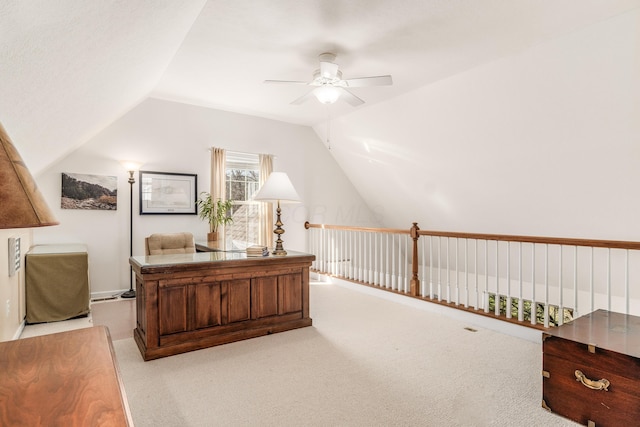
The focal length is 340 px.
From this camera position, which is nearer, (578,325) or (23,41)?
(23,41)

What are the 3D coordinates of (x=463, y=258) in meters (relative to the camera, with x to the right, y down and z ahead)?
(2.72, 0.85, 6.51)

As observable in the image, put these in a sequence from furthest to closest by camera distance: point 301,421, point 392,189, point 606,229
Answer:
point 392,189, point 606,229, point 301,421

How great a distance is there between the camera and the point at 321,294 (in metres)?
4.97

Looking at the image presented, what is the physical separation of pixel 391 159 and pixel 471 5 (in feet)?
10.9

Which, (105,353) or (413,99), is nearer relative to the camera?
(105,353)

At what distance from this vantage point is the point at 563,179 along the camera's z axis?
415cm

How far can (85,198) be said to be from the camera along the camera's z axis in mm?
4617

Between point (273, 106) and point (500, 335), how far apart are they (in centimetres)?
439

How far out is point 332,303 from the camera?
4.47 m

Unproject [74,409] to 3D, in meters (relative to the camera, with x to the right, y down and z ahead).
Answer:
(-0.60, 0.48, 0.83)

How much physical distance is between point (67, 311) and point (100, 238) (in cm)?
124

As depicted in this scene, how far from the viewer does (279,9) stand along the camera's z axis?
9.16 feet

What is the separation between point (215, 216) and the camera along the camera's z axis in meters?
5.37

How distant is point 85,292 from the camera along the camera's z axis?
382 centimetres

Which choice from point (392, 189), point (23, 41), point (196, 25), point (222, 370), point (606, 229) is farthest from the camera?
point (392, 189)

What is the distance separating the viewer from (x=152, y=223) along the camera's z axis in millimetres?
5094

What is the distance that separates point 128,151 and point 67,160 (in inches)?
28.6

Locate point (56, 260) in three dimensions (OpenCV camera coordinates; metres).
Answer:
(-2.83, 0.50, 3.68)

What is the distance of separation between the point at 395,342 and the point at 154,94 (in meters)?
4.60

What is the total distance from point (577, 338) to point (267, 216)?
4.80m

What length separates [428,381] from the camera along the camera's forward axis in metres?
2.40
